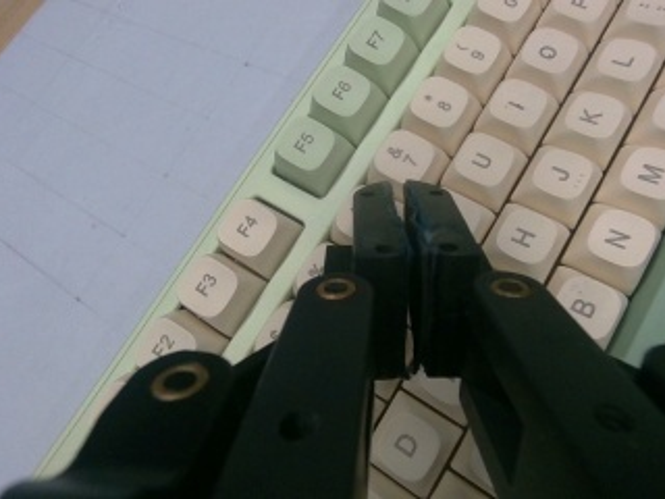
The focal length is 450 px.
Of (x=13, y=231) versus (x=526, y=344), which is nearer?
(x=526, y=344)

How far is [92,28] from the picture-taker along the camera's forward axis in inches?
9.73

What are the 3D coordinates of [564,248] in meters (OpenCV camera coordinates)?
(0.059, 0.000, 0.109)

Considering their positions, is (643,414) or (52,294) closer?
(643,414)

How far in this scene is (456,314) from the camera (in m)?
0.081

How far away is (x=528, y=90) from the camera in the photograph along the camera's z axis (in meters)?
0.118

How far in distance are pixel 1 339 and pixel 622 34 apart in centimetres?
24.6

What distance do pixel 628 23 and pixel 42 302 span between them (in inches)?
9.02

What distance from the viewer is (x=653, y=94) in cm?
11.1

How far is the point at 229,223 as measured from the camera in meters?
0.126

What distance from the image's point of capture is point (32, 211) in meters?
0.214

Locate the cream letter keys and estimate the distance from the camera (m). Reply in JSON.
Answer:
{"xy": [526, 240], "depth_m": 0.106}

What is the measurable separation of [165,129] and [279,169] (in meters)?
0.095

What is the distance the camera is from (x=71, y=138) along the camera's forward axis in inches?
8.74

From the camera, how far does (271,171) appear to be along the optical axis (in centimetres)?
13.9

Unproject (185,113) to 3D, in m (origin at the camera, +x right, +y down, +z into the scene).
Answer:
(-0.064, -0.060, 0.203)

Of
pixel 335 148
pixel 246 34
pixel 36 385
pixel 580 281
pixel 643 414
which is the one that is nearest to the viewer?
pixel 643 414
